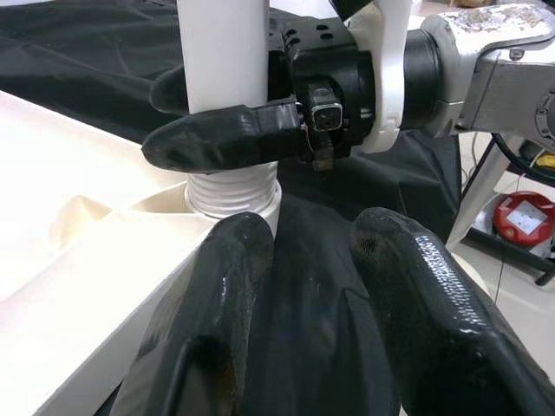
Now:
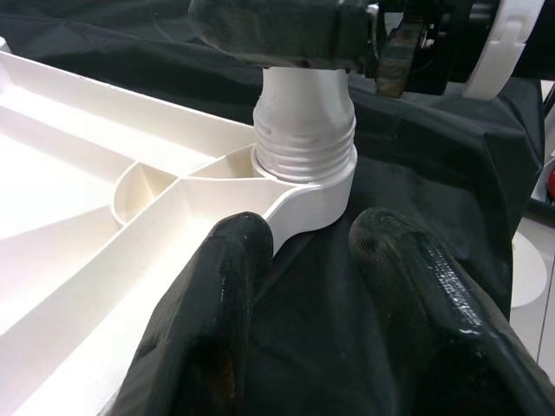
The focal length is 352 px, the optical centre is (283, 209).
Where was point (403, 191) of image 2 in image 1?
[327, 231]
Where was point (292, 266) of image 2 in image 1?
hidden
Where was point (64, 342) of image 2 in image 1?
out of view
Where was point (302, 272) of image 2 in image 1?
hidden
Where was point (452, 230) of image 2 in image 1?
hidden
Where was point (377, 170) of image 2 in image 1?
[306, 210]
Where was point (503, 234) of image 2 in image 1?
hidden
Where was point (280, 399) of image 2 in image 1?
out of view
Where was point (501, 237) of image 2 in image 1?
hidden
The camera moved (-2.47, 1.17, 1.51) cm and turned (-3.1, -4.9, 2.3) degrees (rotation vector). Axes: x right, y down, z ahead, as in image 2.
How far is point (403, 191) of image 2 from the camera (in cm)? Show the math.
Match in image 1: (327, 231)
Lens distortion: small
Without the rotation = (327, 231) rotated by (3.1, 4.9, -2.3) degrees = (358, 210)
Disparity in x = 358 − 403 = -45 px
Pixels from centre = 358 − 283 = 75 px
Depth = (focal length × move right − pixels from centre × move ahead) ÷ disparity = (352 × (-2.47) − 75 × 1.51) ÷ (-45) = (-869.44 − 113.25) ÷ (-45) = -982.69 ÷ (-45) = 21.8 cm
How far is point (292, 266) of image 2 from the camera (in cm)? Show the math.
Match in image 1: hidden, so can't triangulate
Depth by eye ≈ 18.5 cm
